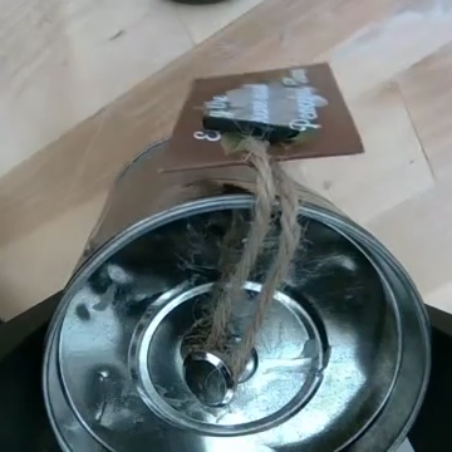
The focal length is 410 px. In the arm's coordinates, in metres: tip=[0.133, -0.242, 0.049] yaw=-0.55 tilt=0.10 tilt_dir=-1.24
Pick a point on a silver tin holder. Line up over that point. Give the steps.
Silver tin holder: pixel (236, 333)
Where the gripper would land: (214, 300)
Error right in the picture ≈ -0.003 m
Error up in the picture ≈ 0.016 m, ignoring height (the point only appears below the landing spot because of the viewpoint)
Picture right, in the arm's axes = (cos(yaw), sin(yaw)) = (cos(-0.55), sin(-0.55)) = (0.853, -0.523)
Picture up, in the arm's axes = (-sin(yaw), cos(yaw)) = (0.523, 0.853)
Move = error right · picture right + error up · picture up = -0.003 · (0.853, -0.523) + 0.016 · (0.523, 0.853) = (0.006, 0.015) m
New position = tip + move = (0.133, -0.242) + (0.006, 0.015) = (0.139, -0.227) m
Length of the move = √(0.006² + 0.015²) = 0.016 m
Lined up before moving (within 0.02 m)? 0.016 < 0.02, so yes
